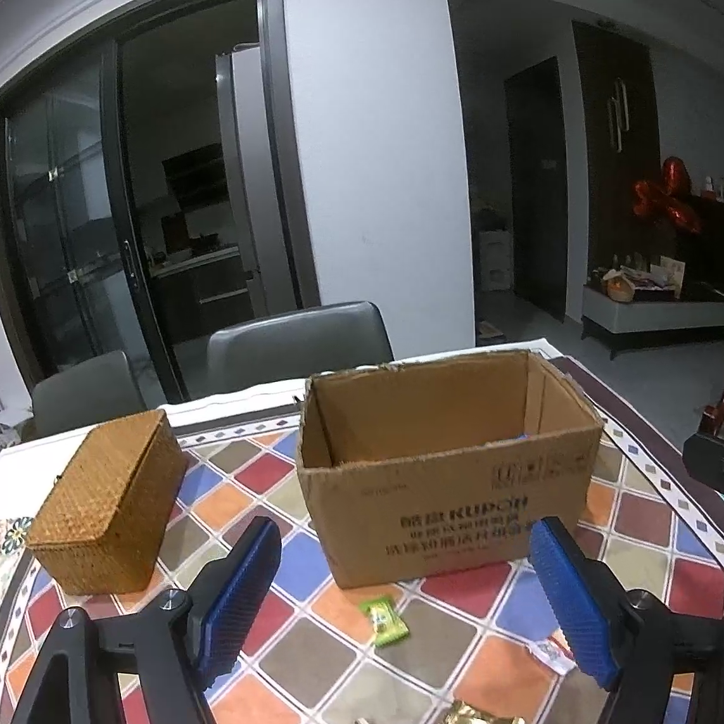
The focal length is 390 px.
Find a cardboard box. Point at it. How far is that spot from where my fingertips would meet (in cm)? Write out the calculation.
Where the fingertips would meet: pixel (404, 520), depth: about 13.1 cm
Cardboard box: pixel (422, 475), depth: about 26.4 cm
Ahead = object depth - fingertip depth = 26.4 - 13.1 = 13.3 cm
Right of the fingertips: about 1.2 cm
Down from the fingertips: about 0.4 cm
Straight-line distance = sqrt(ahead^2 + right^2 + down^2) = sqrt(13.3^2 + 1.2^2 + 0.4^2) = 13.4 cm
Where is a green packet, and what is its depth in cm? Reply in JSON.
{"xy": [390, 629], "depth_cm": 29.2}
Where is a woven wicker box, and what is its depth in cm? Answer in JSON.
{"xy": [94, 535], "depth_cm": 28.2}
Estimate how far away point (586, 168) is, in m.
1.898
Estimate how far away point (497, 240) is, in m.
3.234
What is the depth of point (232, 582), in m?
0.085
